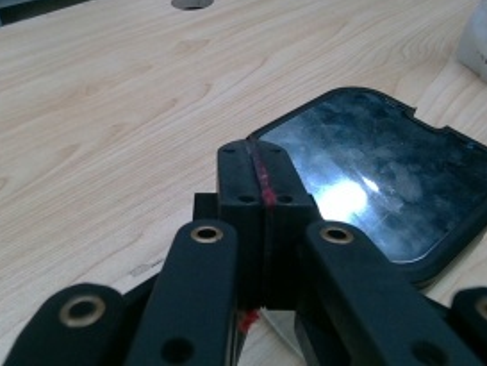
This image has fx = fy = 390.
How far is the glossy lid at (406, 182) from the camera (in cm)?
13.5
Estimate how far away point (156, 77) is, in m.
0.332
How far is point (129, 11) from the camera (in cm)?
43.1
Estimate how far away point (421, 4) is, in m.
0.421
